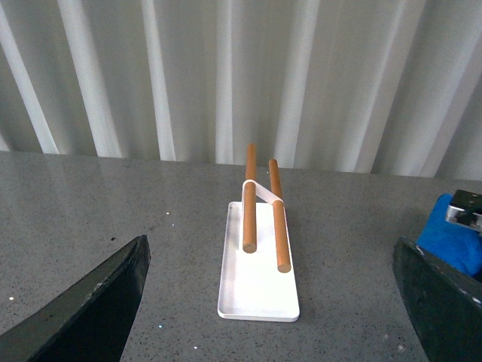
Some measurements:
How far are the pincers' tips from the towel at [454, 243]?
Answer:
About 41.1 cm straight-line.
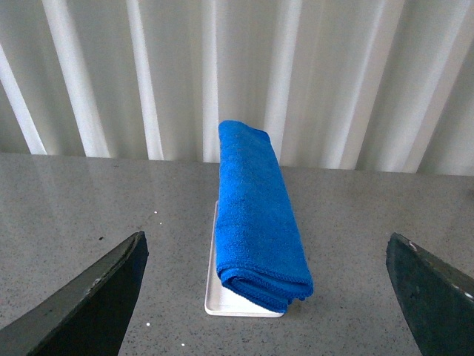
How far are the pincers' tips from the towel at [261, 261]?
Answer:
About 20.4 cm straight-line.
